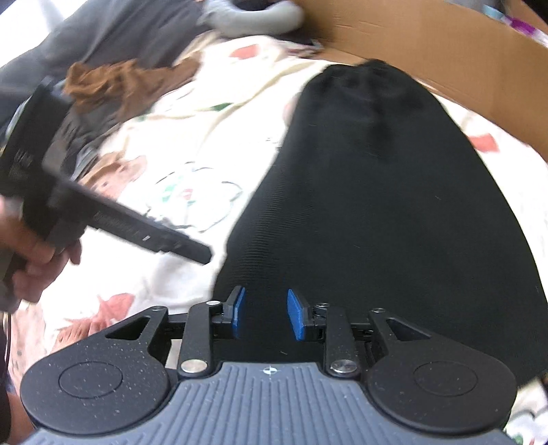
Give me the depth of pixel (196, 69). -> It's roughly 0.547 m from the lens.
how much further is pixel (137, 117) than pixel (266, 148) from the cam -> Roughly 0.156 m farther from the camera.
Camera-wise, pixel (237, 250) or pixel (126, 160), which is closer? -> That would be pixel (237, 250).
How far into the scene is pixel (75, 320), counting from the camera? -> It's about 0.257 m away.
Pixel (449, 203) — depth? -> About 0.224 m from the camera.
